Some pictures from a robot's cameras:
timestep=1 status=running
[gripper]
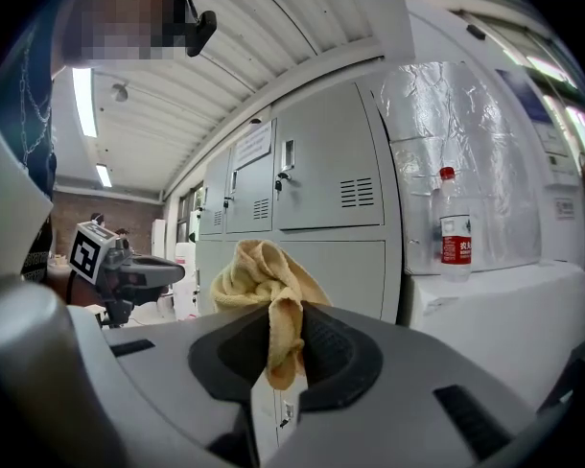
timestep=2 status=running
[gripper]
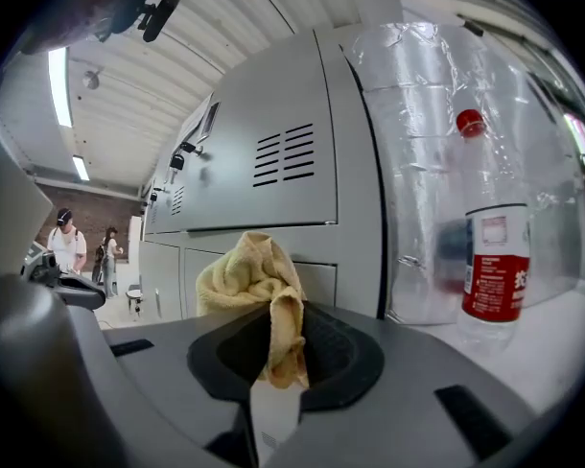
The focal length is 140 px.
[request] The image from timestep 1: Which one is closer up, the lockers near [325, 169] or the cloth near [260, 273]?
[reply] the cloth
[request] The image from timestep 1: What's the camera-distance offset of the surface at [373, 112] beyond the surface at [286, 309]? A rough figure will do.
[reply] around 0.17m
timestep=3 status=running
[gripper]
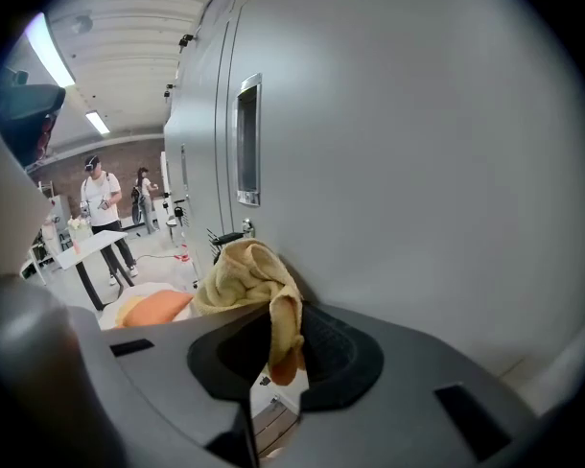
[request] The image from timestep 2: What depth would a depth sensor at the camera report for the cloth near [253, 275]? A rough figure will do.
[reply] around 0.11m
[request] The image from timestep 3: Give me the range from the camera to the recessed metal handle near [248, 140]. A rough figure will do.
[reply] around 0.10m
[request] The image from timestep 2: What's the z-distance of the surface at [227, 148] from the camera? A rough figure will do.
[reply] around 0.18m
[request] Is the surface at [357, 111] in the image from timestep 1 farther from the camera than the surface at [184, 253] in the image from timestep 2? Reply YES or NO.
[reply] YES
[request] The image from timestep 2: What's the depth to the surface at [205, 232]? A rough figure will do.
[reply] around 0.19m
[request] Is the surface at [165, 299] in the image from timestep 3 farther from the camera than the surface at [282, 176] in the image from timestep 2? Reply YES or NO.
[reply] YES
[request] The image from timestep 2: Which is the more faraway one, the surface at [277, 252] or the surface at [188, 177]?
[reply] the surface at [188, 177]
